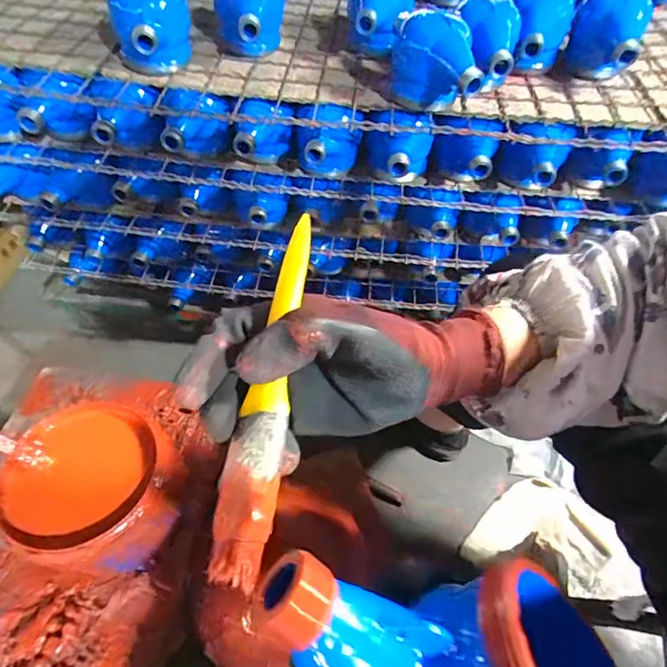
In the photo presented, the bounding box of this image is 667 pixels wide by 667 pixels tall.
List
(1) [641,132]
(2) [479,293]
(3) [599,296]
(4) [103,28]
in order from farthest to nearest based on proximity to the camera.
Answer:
(4) [103,28] > (1) [641,132] > (2) [479,293] > (3) [599,296]

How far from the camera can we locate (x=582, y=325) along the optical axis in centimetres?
26.2

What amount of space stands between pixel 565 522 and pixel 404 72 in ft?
2.132

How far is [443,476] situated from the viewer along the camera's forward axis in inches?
27.96

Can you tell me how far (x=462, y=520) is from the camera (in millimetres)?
690

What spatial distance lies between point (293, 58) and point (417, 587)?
2.410 ft

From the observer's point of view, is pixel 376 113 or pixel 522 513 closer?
pixel 376 113

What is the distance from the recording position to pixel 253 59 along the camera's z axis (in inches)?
23.43

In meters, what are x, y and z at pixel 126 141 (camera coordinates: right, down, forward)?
(-0.263, -0.245, 0.586)

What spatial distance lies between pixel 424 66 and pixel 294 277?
365 millimetres

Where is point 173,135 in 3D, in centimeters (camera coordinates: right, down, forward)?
(-18.2, -22.5, 52.3)

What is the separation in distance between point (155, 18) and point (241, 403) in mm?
492

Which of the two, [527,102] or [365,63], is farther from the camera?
[365,63]

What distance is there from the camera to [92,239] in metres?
0.686

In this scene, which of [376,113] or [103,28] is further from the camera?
[103,28]

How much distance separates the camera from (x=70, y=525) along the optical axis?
39.9 centimetres

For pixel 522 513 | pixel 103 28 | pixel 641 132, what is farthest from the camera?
pixel 522 513

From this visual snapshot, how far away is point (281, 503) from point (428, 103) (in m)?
0.551

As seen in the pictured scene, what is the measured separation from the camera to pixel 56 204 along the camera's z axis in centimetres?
59.8

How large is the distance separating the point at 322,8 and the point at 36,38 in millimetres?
405

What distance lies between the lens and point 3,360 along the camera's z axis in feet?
2.797

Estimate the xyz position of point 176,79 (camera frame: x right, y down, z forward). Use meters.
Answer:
(-0.185, -0.301, 0.545)

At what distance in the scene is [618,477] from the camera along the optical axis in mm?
363
